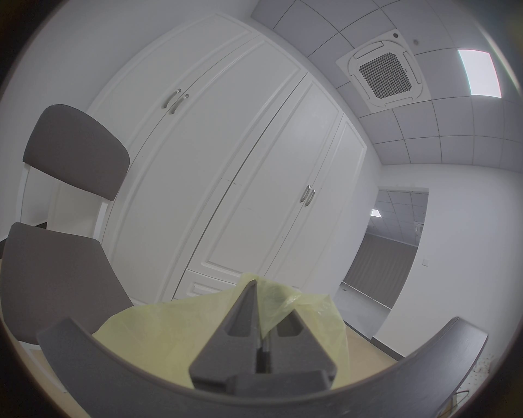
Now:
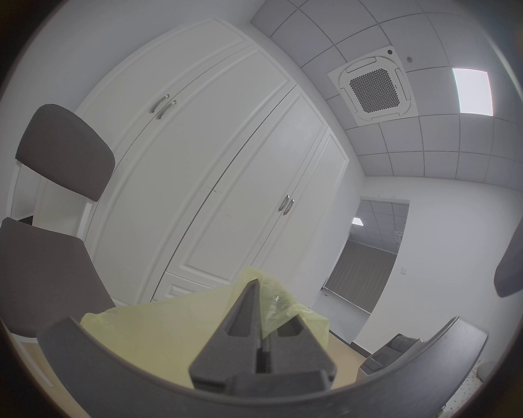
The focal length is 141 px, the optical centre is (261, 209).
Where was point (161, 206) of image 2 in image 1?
[180, 201]
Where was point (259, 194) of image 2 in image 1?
[279, 185]
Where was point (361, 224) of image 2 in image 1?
[379, 215]
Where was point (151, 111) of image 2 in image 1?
[163, 106]
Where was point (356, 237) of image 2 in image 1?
[374, 230]
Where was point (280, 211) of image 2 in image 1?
[302, 203]
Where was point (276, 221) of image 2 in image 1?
[298, 212]
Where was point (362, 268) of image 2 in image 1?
[381, 262]
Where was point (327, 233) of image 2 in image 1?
[347, 225]
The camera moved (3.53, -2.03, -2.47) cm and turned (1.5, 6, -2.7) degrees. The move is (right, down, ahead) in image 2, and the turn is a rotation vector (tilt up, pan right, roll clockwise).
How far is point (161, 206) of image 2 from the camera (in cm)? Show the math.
In image 1: (180, 201)
Lens distortion: too large to triangulate
Estimated depth ≈ 51.0 cm
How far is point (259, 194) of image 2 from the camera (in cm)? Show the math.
In image 1: (279, 185)
Lens distortion: small
Without the rotation = (279, 185) rotated by (-1.5, -6, 2.7) degrees = (265, 189)
Disparity in x = 265 - 259 = 6 px, too small to triangulate
Estimated depth ≈ 73.0 cm
